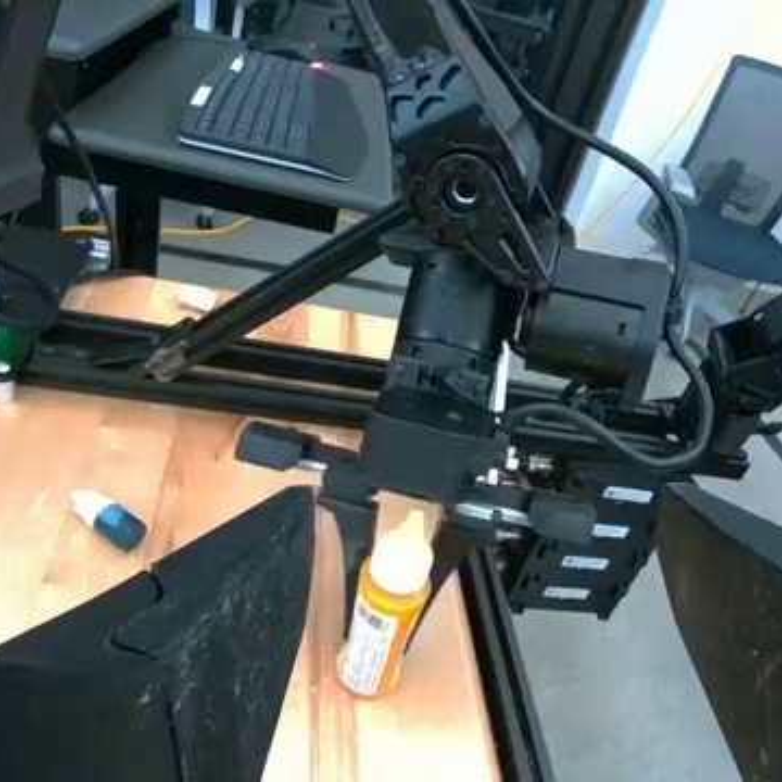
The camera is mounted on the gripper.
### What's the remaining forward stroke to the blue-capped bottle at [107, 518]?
About 25.7 centimeters.

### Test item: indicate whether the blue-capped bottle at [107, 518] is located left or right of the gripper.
Pretty sure it's left.

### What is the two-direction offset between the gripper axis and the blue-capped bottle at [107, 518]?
The gripper should go 18.6 centimeters to the left and 14.6 centimeters down.

